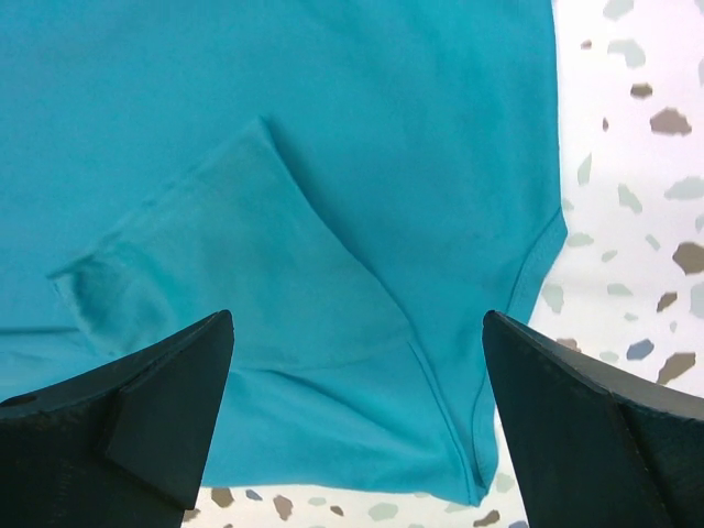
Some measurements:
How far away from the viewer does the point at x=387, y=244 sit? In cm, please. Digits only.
22.8
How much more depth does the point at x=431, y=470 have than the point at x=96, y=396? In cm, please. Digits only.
19.0
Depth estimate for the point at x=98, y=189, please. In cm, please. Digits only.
21.9
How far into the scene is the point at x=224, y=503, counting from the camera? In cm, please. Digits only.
28.3
